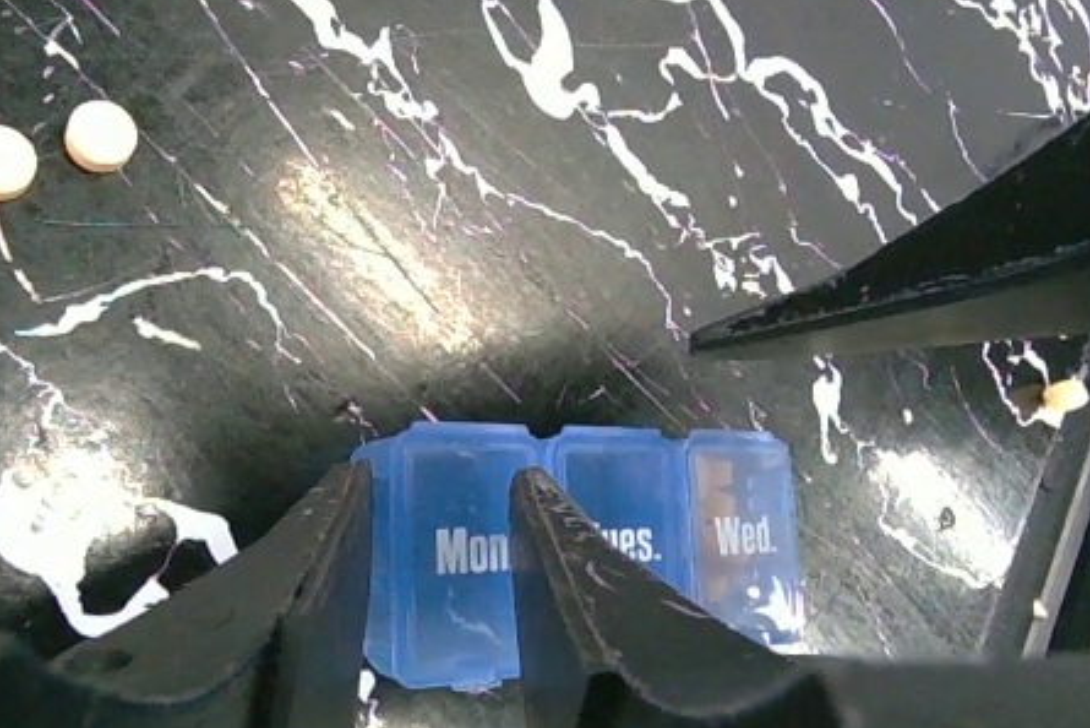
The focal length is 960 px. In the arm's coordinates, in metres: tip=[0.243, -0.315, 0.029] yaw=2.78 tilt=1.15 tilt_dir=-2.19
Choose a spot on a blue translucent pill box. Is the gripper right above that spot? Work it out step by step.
Blue translucent pill box: pixel (699, 508)
Going straight down, the gripper lands at: (437, 493)
Offset right in the image ≈ 0.050 m
Offset up in the image ≈ 0.000 m
Image right, in the arm's axes = (cos(yaw), sin(yaw)) = (cos(2.78), sin(2.78)) = (-0.935, 0.354)
Image up, in the arm's axes = (-sin(yaw), cos(yaw)) = (-0.354, -0.935)
Move = offset right · image right + offset up · image up = 0.050 · (-0.935, 0.354) + 0.000 · (-0.354, -0.935) = (-0.047, 0.018) m
New position = tip + move = (0.243, -0.315) + (-0.047, 0.018) = (0.196, -0.297) m
Distance to move = √((-0.047)² + 0.018²) = 0.050 m
Lined up (within 0.02 m)? 0.050 ≥ 0.02, so no
